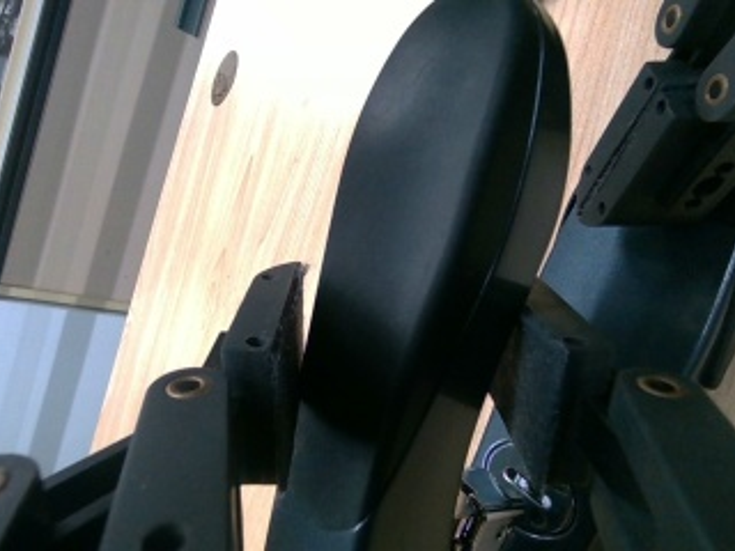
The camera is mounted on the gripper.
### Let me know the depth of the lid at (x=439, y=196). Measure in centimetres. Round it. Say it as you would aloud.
Six centimetres.

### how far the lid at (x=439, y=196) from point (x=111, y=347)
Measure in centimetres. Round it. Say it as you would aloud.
One hundred fifty-one centimetres.

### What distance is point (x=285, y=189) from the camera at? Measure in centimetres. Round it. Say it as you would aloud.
Thirty-one centimetres.

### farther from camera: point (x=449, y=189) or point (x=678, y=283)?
Point (x=678, y=283).

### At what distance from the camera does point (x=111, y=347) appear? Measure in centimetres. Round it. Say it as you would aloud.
One hundred thirty-seven centimetres.

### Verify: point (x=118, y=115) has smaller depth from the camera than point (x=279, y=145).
No.

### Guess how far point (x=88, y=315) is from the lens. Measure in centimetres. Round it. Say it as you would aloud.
One hundred thirty-one centimetres.

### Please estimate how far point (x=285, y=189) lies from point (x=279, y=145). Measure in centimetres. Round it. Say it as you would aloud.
Four centimetres.

